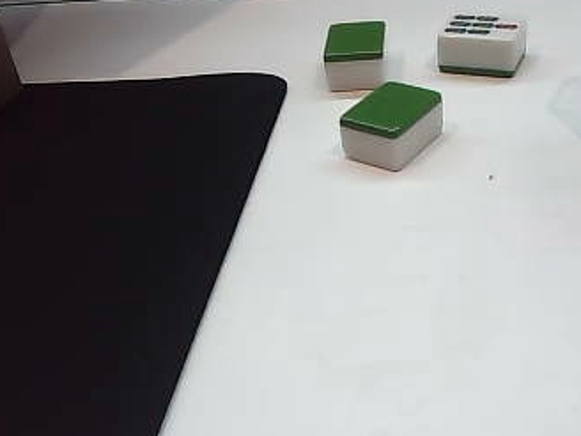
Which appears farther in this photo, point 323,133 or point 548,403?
point 323,133

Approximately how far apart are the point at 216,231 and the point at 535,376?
0.506ft

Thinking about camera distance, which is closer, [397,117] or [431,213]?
[431,213]

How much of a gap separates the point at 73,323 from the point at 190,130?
149 millimetres

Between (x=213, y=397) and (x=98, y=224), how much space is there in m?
0.127

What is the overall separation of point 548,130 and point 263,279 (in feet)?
0.544

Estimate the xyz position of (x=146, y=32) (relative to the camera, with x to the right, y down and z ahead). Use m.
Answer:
(-0.095, -0.123, 0.561)

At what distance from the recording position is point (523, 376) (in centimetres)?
26.1

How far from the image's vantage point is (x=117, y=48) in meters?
0.544

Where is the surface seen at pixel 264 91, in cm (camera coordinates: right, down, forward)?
(-1.4, -7.1, 46.1)

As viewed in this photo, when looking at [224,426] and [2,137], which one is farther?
[2,137]

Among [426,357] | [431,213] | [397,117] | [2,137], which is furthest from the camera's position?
[2,137]

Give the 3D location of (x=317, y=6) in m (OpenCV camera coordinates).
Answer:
(0.019, -0.145, 0.563)

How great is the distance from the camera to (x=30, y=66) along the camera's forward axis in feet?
1.759

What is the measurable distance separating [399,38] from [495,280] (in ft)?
0.796

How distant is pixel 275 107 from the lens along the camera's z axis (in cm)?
44.4

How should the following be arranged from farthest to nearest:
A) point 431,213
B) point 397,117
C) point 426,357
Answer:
point 397,117 > point 431,213 > point 426,357

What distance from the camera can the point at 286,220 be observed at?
357 mm

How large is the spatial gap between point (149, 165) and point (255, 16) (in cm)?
19.4

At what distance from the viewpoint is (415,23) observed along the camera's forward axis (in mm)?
515

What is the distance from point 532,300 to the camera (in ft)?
0.953

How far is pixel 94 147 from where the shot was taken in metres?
0.431

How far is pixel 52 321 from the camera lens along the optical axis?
32.0 centimetres
